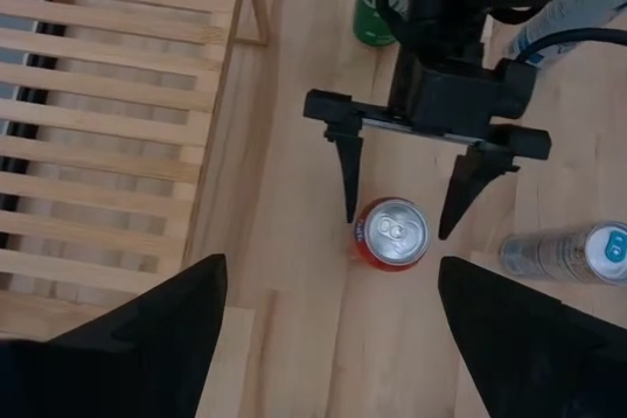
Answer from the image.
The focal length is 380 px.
### Which way should I push the blue-and-silver can located at [594, 253] to get it farther from the red can located at [390, 231]: left or right, from the camera's view?
right

### Suppose the blue-and-silver can located at [594, 253] gets towed away from the red can located at [390, 231]. Which side of the blue-and-silver can located at [594, 253] is at the front, left or right?
right

### In standard image coordinates, where y grows downward, which of the green can located at [371, 32] or the blue-and-silver can located at [594, 253] has the larger y value?
the blue-and-silver can

